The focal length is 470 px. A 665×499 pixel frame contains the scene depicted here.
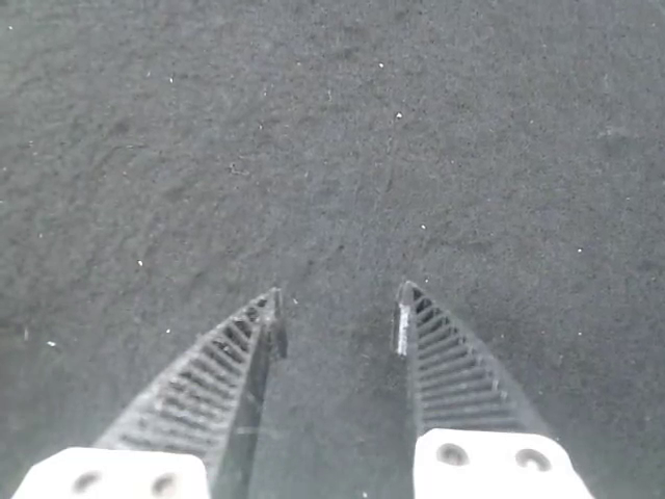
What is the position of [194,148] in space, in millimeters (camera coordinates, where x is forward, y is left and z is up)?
(182, 51, 36)

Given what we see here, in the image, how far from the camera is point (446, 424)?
0.088m

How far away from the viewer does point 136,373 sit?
0.164 metres

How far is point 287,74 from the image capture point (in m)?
0.189

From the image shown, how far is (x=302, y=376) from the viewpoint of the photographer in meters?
0.163

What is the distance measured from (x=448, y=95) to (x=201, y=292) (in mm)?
121

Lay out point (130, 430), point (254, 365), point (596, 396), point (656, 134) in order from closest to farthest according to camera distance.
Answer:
point (130, 430) → point (254, 365) → point (596, 396) → point (656, 134)

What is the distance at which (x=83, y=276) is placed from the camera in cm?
17.2

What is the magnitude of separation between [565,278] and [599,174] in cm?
4.3

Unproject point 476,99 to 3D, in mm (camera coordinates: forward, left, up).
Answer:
(186, -59, 56)

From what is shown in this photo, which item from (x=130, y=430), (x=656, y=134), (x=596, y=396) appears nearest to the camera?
(x=130, y=430)

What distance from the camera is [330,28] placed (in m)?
0.193

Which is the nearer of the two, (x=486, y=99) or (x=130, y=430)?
(x=130, y=430)

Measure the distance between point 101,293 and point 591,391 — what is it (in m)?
0.175

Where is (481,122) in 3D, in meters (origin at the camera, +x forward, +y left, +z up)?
(0.184, -0.060, 0.047)

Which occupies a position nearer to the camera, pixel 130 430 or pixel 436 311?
pixel 130 430

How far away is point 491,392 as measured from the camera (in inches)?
3.67

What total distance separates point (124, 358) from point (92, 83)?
0.355 ft

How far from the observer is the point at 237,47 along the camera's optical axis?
19.1 cm

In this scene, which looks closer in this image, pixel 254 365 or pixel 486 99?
pixel 254 365

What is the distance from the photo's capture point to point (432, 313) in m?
0.122

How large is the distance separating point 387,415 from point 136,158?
0.132m

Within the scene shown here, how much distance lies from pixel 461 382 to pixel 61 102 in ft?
0.592
